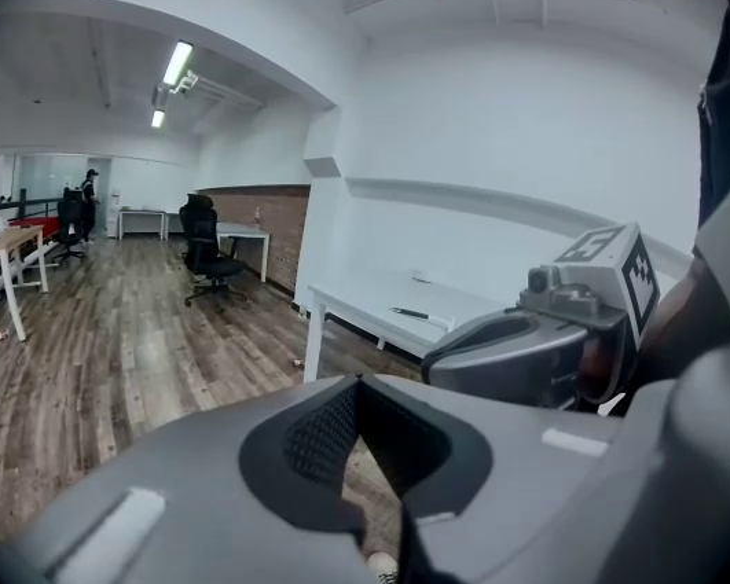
### What's the distance to pixel (463,205) from the camera position?
1.38 m

### What's the range from the camera to pixel (391,333)?
0.75 m

### How far from the camera would you say pixel (268,198) is?
2.55 m

### How far is pixel (268,198) from pixel (463,205)?
2.47 m

### Please report the distance between the lens and pixel (525,205).
1.16 m

### Where along the depth axis is pixel (336,102), counting from the camera?
1.39 m

### How much is the distance from pixel (525,205) to pixel (336,102)?
1.75 m

